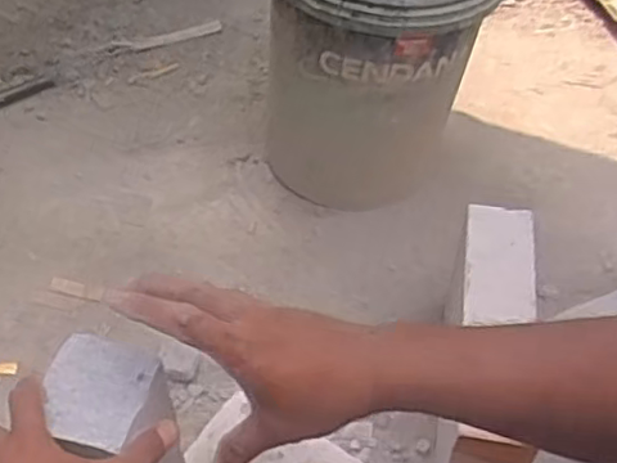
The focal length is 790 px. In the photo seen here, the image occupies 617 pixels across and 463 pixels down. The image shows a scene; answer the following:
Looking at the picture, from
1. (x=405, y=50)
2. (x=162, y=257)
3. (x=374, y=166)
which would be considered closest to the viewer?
(x=405, y=50)

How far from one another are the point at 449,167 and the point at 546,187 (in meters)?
0.157

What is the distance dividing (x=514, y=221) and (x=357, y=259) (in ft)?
0.858

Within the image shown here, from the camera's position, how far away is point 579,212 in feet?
4.091

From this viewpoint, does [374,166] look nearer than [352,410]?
No

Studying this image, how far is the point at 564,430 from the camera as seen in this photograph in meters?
0.481

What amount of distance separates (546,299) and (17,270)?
0.742m

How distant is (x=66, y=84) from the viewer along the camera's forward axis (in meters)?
1.347

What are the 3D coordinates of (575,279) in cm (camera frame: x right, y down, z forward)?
(37.3, 6.7, 113.9)

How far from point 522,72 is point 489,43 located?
0.315ft

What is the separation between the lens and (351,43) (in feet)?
3.209

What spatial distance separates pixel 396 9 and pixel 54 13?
75.1cm

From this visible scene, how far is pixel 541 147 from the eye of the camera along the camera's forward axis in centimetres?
134.7

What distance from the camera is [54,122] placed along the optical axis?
50.31 inches

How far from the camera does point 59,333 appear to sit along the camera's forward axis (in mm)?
1023

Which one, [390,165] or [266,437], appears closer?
[266,437]

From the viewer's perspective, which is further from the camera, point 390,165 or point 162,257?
point 390,165

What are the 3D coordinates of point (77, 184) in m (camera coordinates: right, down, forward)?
(-0.355, -0.072, 1.195)

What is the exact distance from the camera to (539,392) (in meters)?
0.477

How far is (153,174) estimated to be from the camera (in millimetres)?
1218

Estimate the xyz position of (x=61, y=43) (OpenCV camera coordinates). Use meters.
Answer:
(-0.454, -0.346, 1.418)

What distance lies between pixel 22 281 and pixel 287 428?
70.3cm

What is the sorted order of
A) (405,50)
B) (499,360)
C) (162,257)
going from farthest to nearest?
(162,257) > (405,50) > (499,360)
